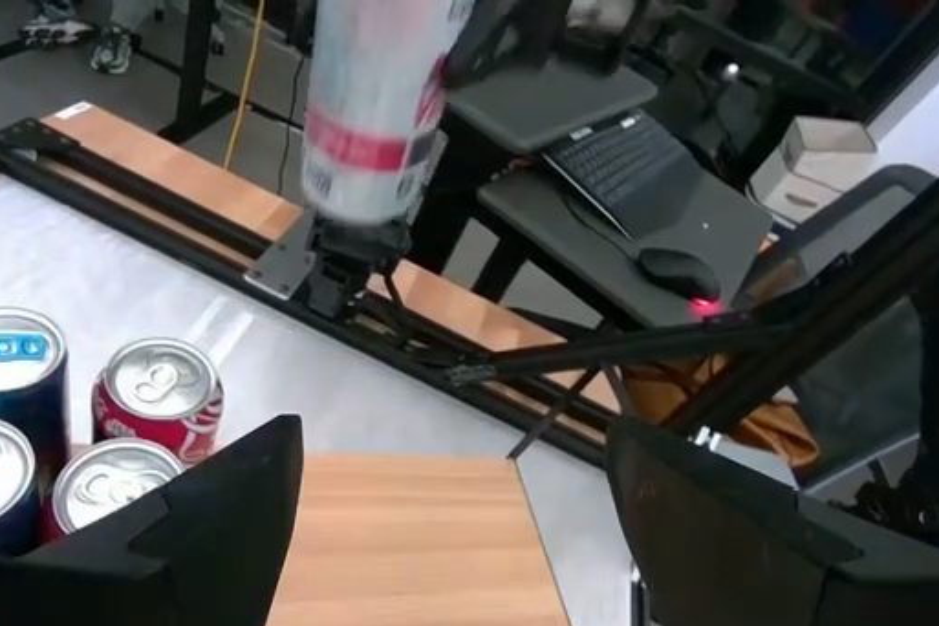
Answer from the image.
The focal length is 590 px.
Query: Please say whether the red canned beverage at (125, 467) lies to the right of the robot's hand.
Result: nope
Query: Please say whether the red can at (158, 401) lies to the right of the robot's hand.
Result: nope
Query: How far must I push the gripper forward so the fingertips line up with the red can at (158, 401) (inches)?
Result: 6.4 inches
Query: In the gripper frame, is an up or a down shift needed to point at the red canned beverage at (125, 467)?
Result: down
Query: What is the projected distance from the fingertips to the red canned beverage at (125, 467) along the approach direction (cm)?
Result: 12.7 centimeters
